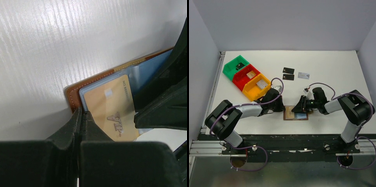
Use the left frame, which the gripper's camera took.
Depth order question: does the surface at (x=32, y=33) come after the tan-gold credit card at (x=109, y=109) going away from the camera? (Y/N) N
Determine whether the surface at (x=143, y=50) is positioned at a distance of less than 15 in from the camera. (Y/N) Y
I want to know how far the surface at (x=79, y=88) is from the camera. 14.4 cm
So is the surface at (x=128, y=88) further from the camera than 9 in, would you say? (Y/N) N
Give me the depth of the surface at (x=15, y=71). 11.6 cm
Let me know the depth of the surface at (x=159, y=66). 18.1 cm
